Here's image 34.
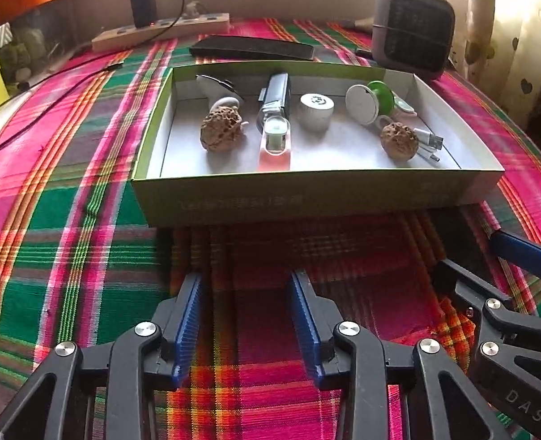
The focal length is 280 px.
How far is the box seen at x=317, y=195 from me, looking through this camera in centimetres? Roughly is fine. It's about 14 cm away.
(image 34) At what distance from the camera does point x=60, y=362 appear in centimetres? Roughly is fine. 5 cm, roughly.
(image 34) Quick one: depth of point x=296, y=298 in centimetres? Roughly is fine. Approximately 10 cm.
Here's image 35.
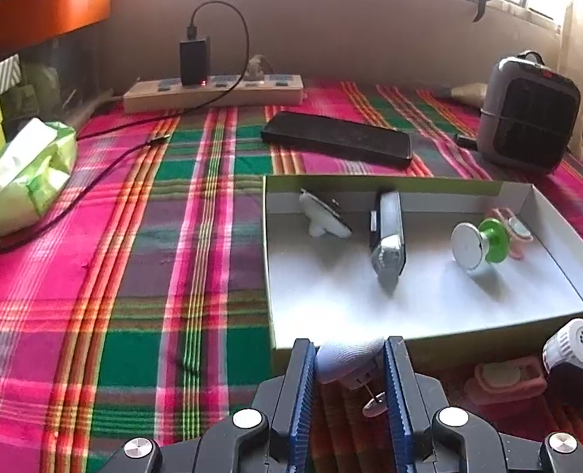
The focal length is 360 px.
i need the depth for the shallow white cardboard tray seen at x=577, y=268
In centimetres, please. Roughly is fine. Estimated at 22 cm.
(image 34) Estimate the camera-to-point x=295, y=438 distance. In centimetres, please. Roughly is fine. It's roughly 9 cm from the lens.
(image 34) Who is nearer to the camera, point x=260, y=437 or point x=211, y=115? point x=260, y=437
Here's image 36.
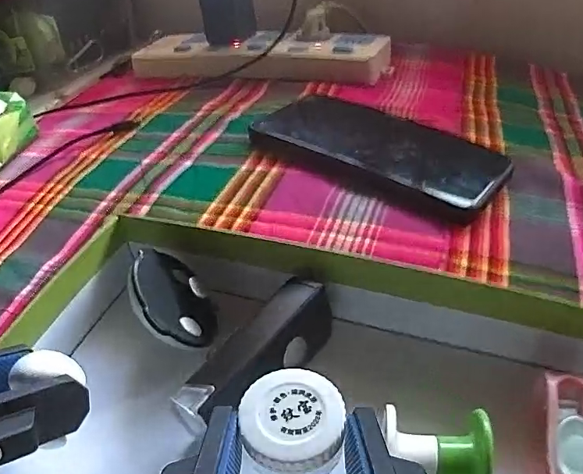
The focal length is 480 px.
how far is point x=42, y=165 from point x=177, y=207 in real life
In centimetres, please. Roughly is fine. Just about 15 cm.
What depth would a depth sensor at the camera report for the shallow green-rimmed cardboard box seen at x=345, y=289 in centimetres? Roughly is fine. I'd estimate 18 cm.
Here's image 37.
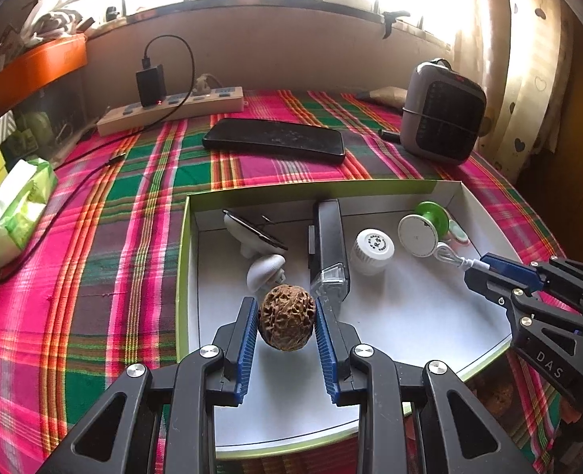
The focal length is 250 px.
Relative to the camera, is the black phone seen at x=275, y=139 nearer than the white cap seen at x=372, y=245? No
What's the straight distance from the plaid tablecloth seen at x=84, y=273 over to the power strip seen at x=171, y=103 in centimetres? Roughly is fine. About 29 cm apart.
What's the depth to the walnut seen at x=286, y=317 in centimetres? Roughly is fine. Close to 11 cm.
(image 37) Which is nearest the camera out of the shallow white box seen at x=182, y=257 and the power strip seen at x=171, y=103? The shallow white box.
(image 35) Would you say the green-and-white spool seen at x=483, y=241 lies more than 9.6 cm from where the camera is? Yes
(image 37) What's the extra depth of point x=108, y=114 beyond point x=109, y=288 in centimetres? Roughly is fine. Point x=108, y=114 is farther by 17 cm.
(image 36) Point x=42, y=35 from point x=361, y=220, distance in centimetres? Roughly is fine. That's roughly 45 cm.
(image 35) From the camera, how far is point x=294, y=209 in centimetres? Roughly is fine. It's about 27 cm away.
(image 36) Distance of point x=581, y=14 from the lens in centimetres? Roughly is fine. Somewhere near 40 cm.
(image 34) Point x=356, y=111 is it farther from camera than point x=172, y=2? No
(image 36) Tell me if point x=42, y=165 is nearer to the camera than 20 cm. No
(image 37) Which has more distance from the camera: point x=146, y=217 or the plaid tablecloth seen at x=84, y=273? Point x=146, y=217 sits farther back.
